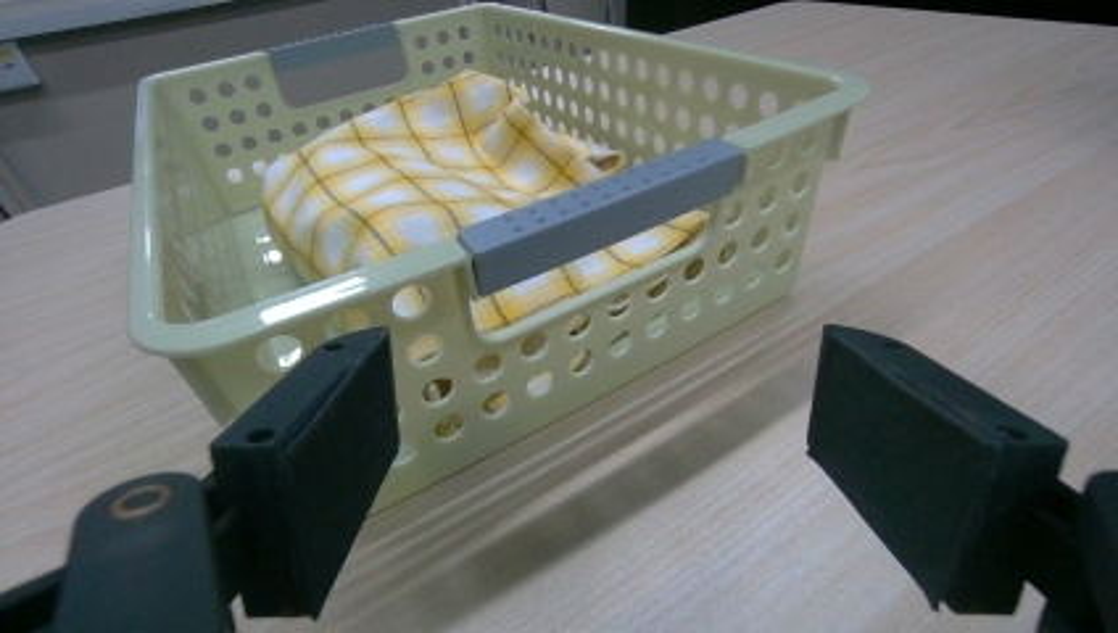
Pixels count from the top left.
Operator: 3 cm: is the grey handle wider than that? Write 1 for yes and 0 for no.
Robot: 0
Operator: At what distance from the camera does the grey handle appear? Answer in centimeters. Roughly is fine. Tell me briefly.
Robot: About 13 cm.
